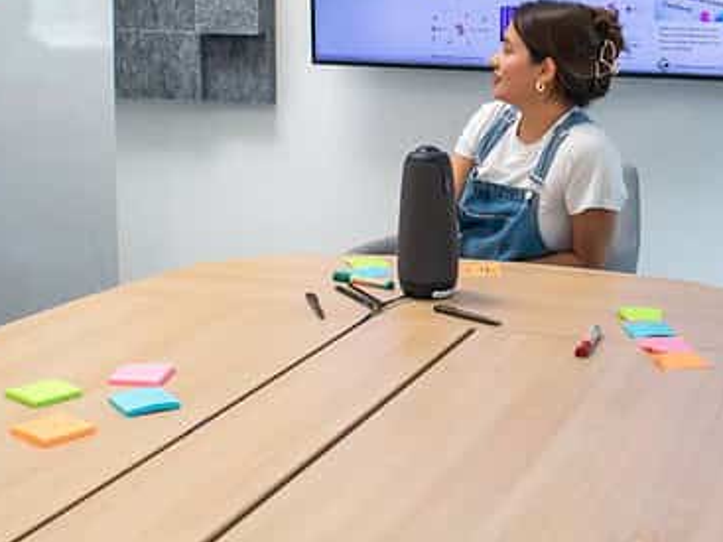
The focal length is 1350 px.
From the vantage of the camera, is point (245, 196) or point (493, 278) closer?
point (493, 278)

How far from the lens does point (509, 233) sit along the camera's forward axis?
2754mm

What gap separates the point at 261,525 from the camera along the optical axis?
1.42 meters

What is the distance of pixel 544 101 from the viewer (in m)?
2.74

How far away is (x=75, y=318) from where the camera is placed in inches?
86.5

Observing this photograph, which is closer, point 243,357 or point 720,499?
point 720,499

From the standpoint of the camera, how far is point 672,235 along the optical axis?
3.53m

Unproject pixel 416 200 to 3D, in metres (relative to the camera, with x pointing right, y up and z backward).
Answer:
(0.09, 0.12, -2.25)

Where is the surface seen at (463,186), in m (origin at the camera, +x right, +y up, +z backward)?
(0.22, 0.18, -2.88)

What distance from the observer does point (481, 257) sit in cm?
280

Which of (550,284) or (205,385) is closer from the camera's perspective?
(205,385)

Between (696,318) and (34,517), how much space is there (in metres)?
1.18

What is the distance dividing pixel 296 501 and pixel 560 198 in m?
1.36

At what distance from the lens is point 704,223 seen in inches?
137

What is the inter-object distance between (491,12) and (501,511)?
89.1 inches

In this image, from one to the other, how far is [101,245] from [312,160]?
63 cm

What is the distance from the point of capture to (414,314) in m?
2.22

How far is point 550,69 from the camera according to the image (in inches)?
106

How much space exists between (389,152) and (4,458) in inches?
92.2

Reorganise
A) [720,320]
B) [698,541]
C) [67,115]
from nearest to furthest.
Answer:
1. [698,541]
2. [720,320]
3. [67,115]

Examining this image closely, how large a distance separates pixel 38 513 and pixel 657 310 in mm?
1153

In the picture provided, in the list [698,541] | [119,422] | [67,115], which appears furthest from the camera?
[67,115]

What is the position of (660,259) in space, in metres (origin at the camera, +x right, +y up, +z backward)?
(0.80, 0.03, -3.55)
